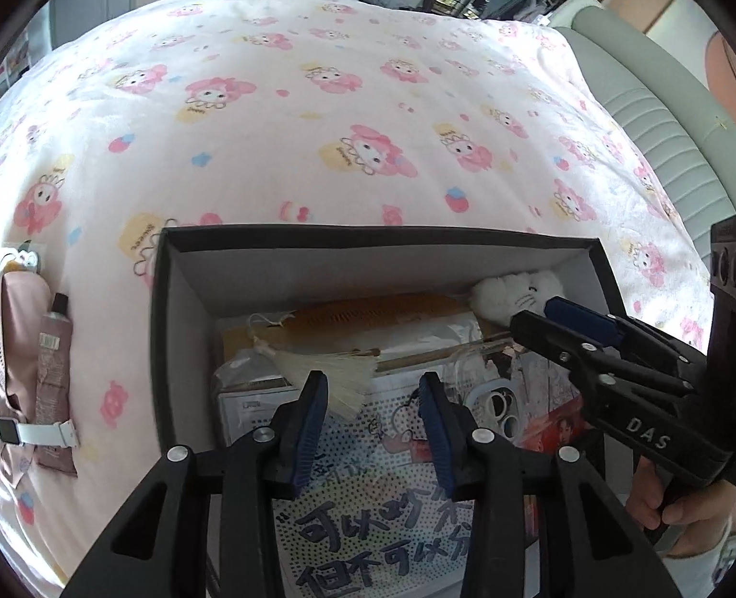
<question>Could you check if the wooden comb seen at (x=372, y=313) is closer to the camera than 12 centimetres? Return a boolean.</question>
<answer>False</answer>
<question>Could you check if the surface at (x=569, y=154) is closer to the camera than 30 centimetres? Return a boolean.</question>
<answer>False</answer>
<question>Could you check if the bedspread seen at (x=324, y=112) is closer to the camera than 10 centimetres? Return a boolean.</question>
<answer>False</answer>
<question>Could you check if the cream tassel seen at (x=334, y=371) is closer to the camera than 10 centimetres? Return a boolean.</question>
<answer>False</answer>
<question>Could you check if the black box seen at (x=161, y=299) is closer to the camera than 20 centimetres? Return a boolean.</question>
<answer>True</answer>
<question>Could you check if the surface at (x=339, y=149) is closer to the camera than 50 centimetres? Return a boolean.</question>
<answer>True</answer>
